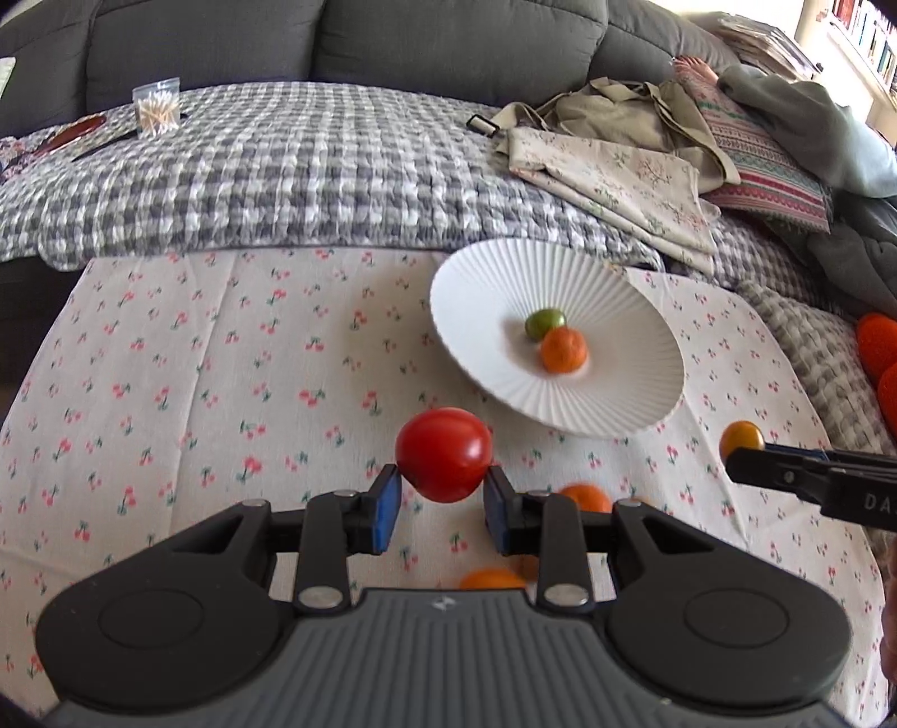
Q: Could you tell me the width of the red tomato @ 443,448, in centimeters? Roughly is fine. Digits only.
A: 3
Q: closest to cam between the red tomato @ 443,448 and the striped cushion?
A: red tomato
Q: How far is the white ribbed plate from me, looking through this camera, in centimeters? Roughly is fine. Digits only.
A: 34
